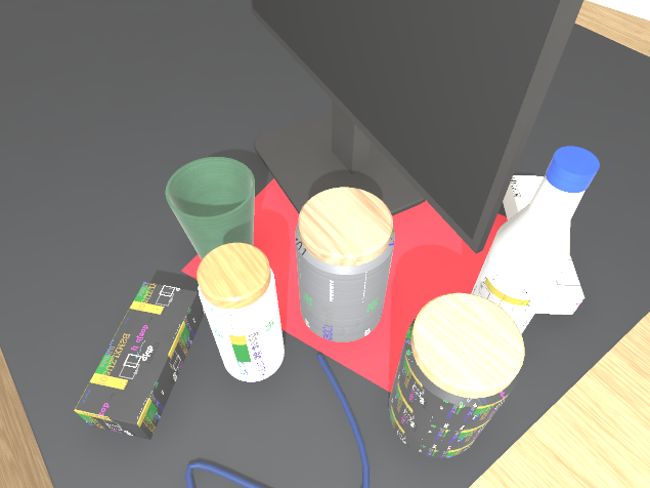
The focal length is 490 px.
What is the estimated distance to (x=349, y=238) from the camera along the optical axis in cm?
40.7

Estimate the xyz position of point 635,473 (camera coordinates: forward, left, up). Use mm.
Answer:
(1187, -752, -555)

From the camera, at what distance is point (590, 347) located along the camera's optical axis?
19.83 inches

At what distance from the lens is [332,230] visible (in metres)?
0.41

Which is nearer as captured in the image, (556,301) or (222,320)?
(222,320)

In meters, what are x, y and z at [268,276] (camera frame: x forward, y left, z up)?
(0.381, 0.044, -0.025)

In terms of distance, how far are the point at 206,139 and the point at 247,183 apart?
0.22 meters

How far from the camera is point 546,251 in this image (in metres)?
0.38

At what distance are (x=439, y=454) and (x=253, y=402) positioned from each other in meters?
0.18

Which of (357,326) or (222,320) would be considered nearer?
(222,320)

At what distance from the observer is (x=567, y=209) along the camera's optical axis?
35.5cm

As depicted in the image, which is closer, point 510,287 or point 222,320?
point 222,320

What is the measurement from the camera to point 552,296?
502 millimetres

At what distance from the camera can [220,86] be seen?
0.80 m

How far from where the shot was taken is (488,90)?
35.2 cm

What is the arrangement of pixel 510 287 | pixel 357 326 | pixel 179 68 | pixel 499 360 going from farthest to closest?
1. pixel 179 68
2. pixel 357 326
3. pixel 510 287
4. pixel 499 360

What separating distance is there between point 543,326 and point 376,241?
0.24m

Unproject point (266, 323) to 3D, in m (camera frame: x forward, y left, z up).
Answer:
(0.407, 0.049, -0.066)

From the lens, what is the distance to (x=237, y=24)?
925 millimetres

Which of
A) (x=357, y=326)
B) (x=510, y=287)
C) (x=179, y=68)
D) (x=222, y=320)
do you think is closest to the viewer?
(x=222, y=320)

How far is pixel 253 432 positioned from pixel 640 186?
1.909 ft

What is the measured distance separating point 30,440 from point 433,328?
38.03 inches

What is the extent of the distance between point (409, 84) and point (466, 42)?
8.6 centimetres
